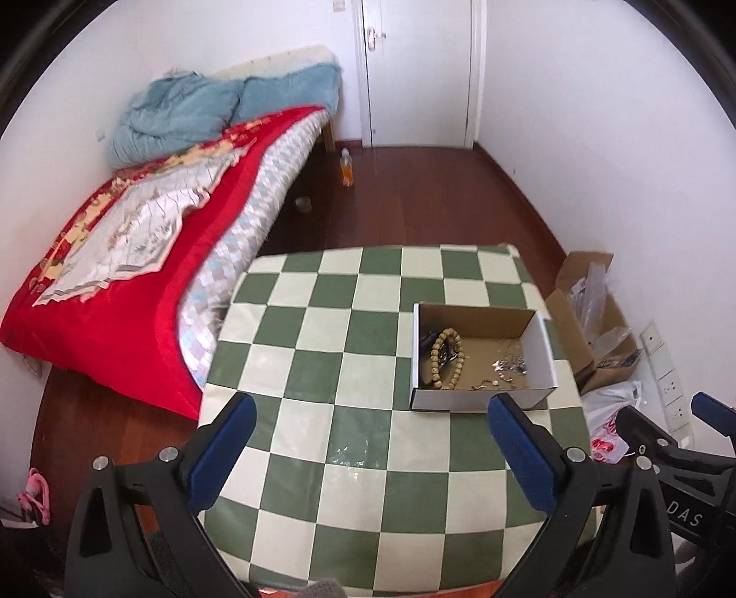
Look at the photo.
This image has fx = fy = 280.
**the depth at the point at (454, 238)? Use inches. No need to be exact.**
49 in.

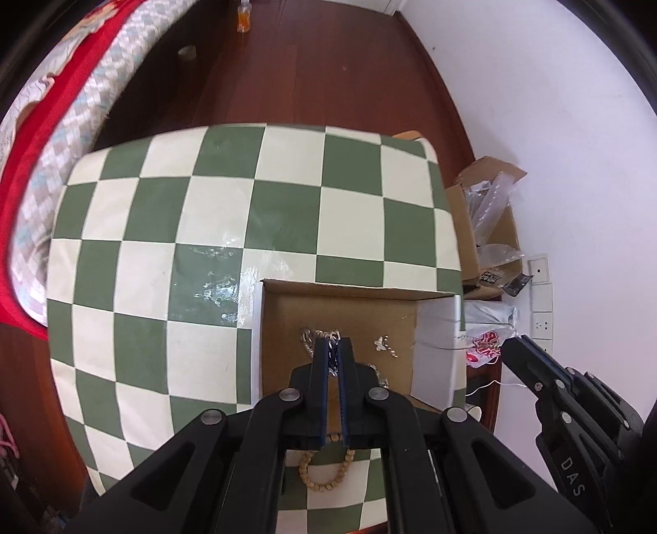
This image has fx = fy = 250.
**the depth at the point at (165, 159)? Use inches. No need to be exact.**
9 in.

